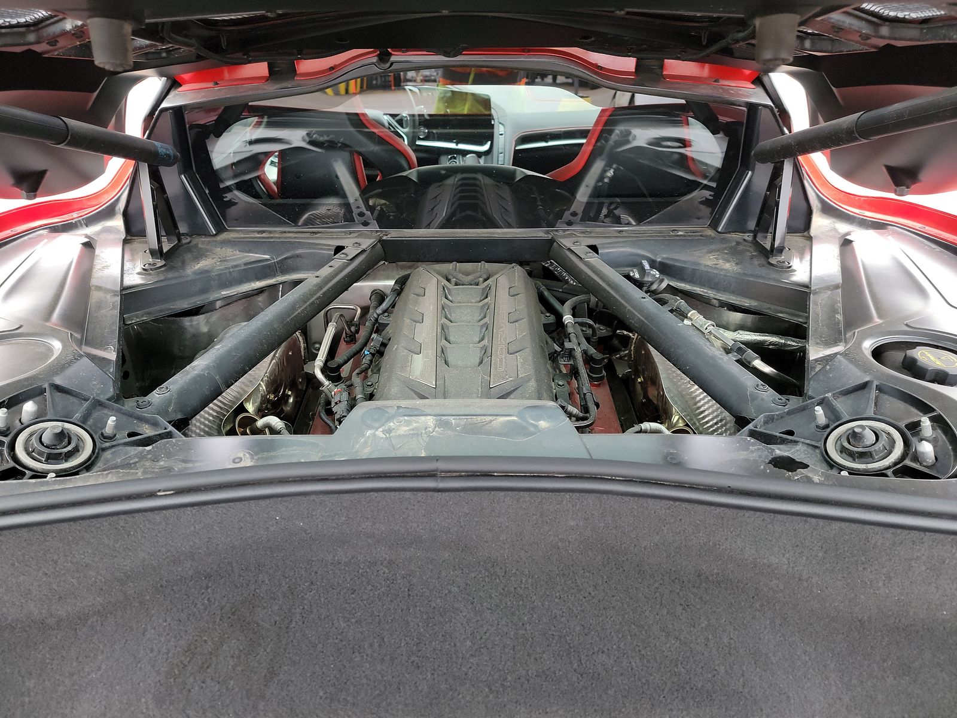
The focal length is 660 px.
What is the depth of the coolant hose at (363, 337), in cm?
126.4
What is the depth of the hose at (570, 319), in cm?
122.7
